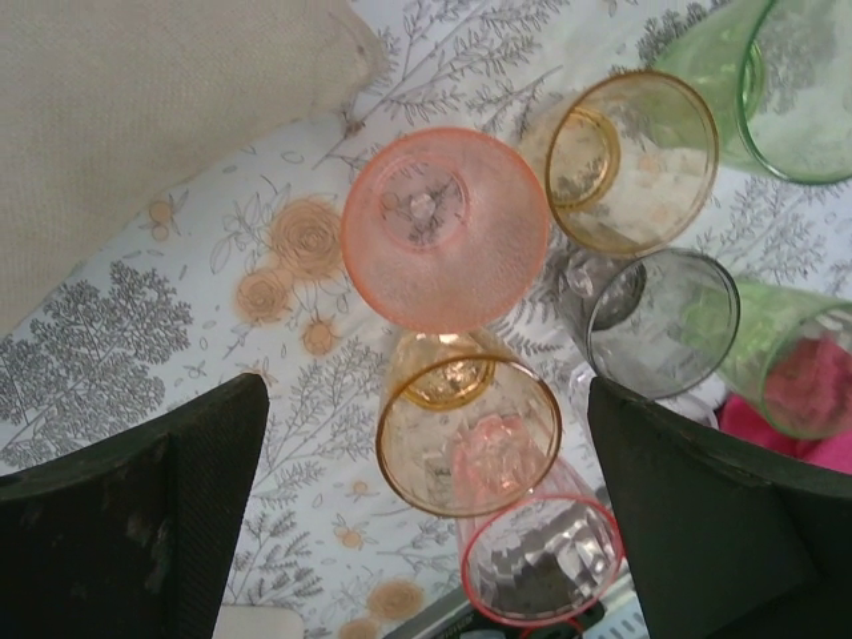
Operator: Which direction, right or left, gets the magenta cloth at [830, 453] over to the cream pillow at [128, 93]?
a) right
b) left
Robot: b
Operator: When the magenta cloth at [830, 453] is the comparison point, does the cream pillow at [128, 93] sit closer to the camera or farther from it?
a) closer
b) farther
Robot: a
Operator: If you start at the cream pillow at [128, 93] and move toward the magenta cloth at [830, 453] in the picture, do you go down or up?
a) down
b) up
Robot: a
